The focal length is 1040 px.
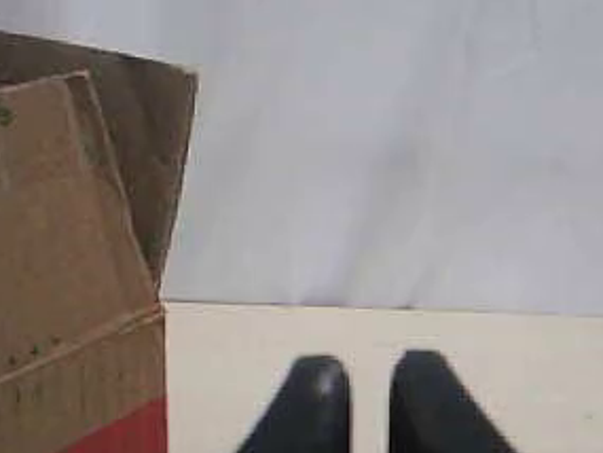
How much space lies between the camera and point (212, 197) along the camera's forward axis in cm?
67.3

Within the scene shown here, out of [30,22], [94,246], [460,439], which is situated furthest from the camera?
[30,22]

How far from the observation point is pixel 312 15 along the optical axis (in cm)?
61.8

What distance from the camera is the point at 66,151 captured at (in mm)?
234

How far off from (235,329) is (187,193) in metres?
0.09

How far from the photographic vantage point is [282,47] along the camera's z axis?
2.055 feet

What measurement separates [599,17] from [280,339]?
28.3cm

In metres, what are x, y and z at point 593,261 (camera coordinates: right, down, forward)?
(0.199, 0.024, 0.706)

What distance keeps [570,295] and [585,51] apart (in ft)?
0.58

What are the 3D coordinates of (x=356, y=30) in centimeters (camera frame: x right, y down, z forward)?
(3.3, -11.8, 62.3)

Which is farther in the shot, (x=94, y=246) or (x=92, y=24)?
(x=92, y=24)

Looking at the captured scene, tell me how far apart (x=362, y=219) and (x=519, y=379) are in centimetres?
14.3

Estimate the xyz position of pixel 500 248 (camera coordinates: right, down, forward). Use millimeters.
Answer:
(134, 15, 698)

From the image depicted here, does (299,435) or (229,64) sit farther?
(229,64)

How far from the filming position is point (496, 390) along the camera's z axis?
62.9 cm

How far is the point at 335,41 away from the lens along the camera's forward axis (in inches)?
24.62

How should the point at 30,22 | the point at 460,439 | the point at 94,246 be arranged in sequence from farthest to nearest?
the point at 30,22 → the point at 94,246 → the point at 460,439

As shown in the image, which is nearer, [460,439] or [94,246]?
[460,439]

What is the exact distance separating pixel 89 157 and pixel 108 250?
0.93 inches

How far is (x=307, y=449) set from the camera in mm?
92

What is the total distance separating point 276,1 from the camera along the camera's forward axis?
0.61 meters

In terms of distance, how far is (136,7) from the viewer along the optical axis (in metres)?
0.61
